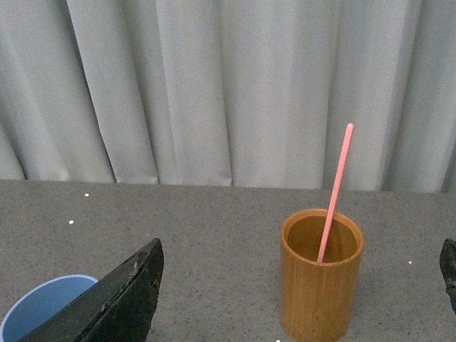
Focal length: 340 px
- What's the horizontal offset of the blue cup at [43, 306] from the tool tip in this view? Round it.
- left 22 centimetres
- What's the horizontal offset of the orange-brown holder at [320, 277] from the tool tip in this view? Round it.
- right 4 centimetres
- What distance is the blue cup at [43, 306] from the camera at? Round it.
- 31 centimetres
